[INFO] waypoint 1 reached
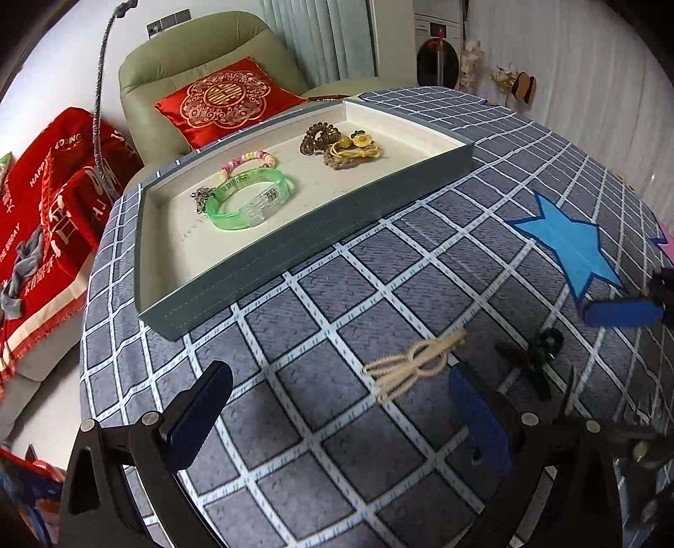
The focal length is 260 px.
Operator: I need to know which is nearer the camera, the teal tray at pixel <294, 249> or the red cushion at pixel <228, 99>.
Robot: the teal tray
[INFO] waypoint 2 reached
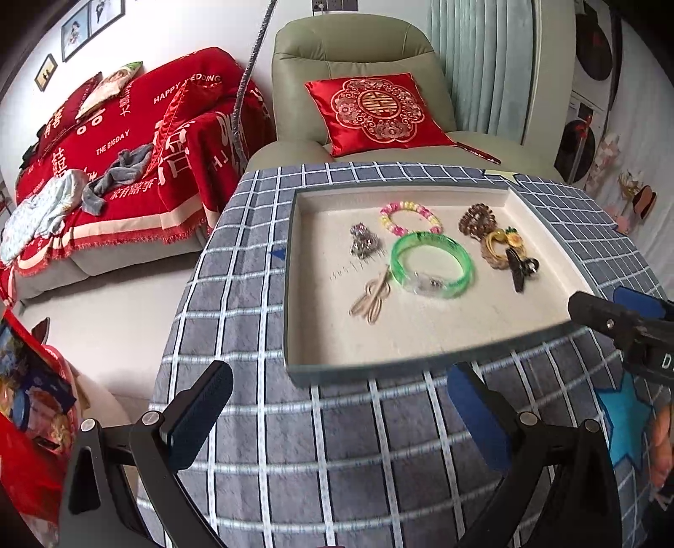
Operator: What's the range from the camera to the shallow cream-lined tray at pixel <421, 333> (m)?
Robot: about 0.187m
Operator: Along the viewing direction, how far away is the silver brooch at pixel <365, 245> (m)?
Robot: about 0.245m
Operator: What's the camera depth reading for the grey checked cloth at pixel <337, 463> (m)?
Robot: about 0.133m
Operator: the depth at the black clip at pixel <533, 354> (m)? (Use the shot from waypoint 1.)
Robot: about 0.099m
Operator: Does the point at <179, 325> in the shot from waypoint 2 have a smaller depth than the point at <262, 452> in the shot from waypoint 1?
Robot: no
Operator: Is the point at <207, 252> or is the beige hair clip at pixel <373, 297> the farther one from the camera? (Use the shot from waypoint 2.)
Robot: the point at <207, 252>
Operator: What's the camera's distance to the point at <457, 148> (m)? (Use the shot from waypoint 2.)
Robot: about 0.682m
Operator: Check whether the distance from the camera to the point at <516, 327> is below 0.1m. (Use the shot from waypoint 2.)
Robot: no
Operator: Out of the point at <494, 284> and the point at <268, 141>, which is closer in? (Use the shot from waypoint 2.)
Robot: the point at <494, 284>
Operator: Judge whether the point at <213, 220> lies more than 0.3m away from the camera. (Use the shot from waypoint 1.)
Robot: no
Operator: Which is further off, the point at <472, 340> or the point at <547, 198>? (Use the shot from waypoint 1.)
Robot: the point at <547, 198>
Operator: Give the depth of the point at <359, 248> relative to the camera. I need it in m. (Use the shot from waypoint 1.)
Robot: about 0.170m
